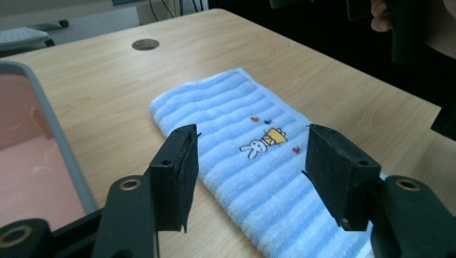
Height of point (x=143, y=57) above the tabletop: 0.0 centimetres
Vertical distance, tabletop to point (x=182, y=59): 0.0 centimetres
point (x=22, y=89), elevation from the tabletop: 6.5 centimetres
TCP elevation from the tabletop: 11.8 centimetres
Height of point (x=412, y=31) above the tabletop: 12.6 centimetres
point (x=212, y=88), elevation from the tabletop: 1.9 centimetres
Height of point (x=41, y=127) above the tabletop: 2.1 centimetres
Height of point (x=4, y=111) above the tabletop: 4.6 centimetres
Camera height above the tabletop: 20.3 centimetres
